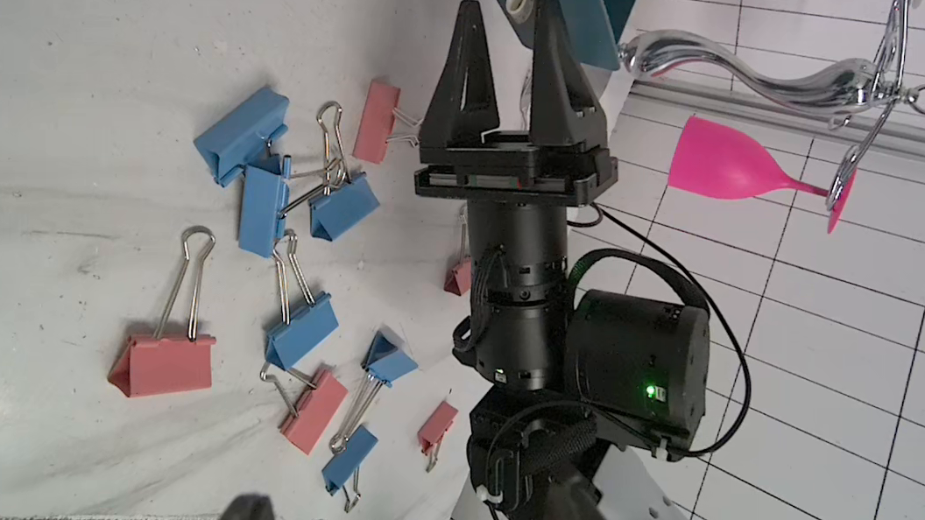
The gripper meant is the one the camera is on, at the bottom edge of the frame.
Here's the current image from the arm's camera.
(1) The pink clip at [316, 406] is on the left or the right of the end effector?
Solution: Left
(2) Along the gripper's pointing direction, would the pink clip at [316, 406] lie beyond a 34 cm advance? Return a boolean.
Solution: False
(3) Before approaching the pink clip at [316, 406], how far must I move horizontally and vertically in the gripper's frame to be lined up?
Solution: Left 5.7 cm and down 24.8 cm
